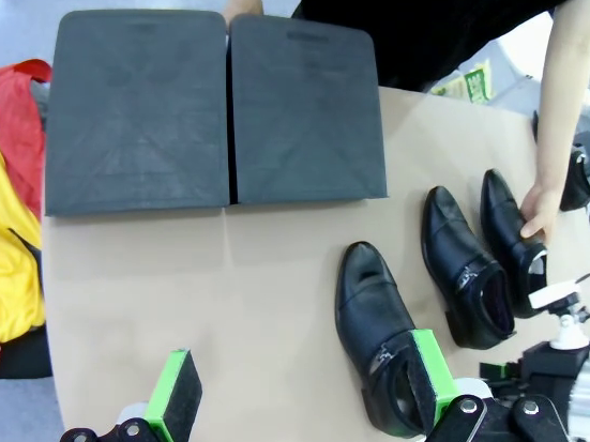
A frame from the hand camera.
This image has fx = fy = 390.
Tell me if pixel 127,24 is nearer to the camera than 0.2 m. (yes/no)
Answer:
No
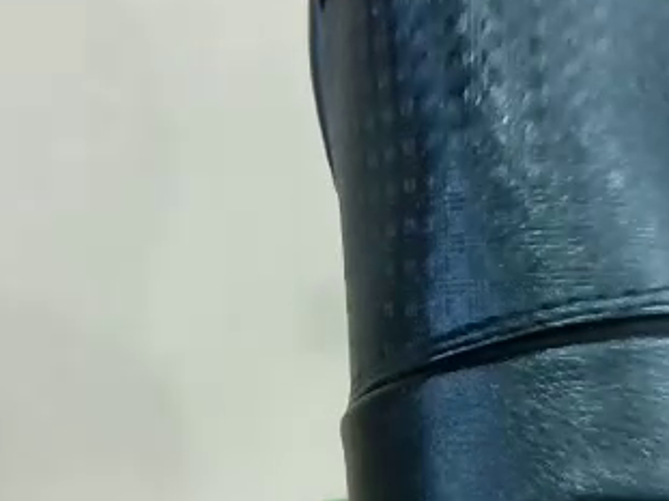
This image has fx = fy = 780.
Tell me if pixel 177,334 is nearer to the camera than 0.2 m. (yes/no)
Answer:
No
